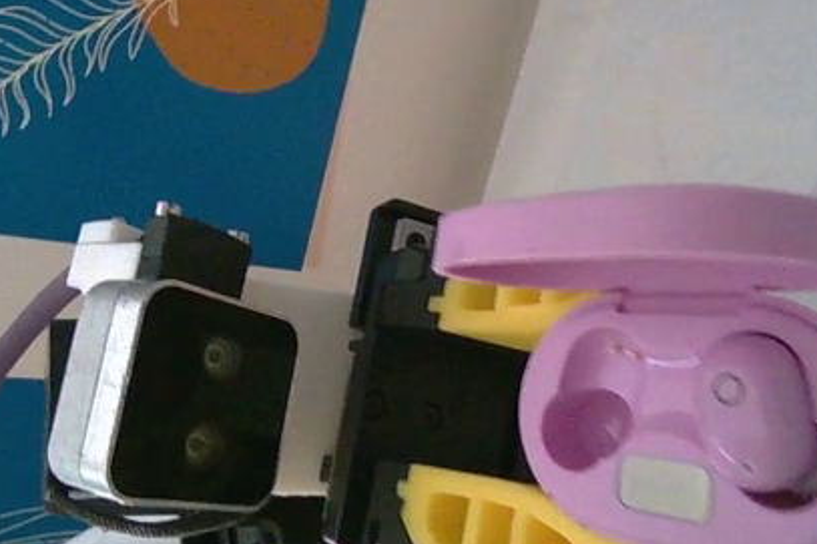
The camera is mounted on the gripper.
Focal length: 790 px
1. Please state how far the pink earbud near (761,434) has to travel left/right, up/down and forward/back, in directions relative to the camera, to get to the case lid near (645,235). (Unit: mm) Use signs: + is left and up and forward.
(+21, +25, -15)
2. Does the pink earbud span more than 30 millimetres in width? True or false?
false
